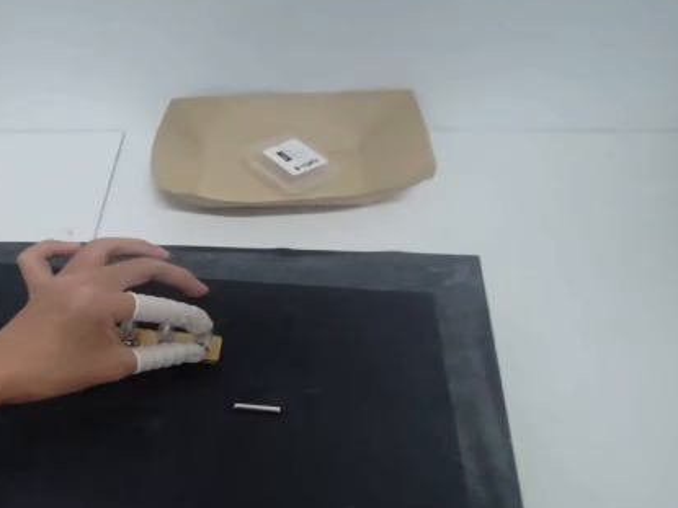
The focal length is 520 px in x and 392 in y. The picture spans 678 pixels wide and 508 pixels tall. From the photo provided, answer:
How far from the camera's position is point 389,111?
46.2 cm

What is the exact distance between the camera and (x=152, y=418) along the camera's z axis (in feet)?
0.893

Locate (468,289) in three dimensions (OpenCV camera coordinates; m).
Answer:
(0.079, 0.033, 0.396)

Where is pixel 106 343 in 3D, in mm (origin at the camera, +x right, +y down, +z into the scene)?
(-106, 50, 232)

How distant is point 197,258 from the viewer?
0.375 meters

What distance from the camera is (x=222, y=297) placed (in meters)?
0.356

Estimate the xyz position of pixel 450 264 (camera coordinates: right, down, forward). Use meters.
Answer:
(0.069, 0.013, 0.411)

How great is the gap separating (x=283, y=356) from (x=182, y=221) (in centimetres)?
17.5

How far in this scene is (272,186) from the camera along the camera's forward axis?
1.425 ft

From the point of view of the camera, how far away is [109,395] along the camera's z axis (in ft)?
0.903

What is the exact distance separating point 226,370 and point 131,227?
0.179m

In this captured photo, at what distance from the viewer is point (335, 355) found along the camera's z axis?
1.101 feet

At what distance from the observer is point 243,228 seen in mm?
420

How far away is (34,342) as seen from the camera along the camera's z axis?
0.218 m
